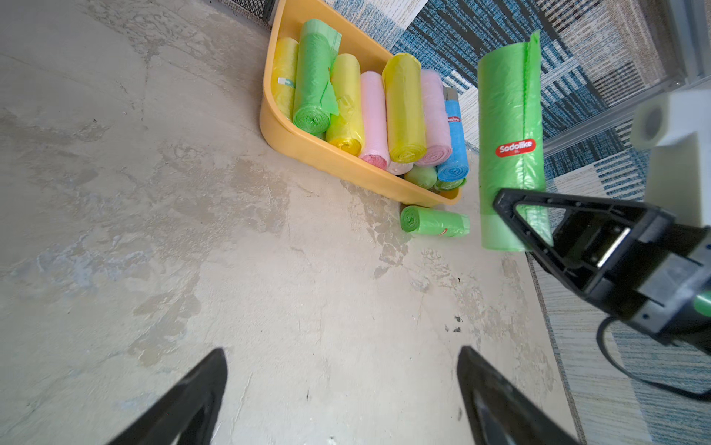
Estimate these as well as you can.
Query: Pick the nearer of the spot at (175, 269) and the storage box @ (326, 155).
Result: The spot at (175, 269), by the look of it.
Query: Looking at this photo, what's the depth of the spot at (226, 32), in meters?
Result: 0.344 meters.
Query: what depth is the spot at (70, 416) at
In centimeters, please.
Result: That's 17.0 centimeters.
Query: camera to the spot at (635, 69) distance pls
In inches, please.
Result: Its depth is about 19.7 inches.
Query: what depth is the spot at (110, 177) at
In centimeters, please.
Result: It's 22.0 centimeters away.
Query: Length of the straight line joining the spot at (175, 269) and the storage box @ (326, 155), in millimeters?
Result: Estimated: 188 millimeters.
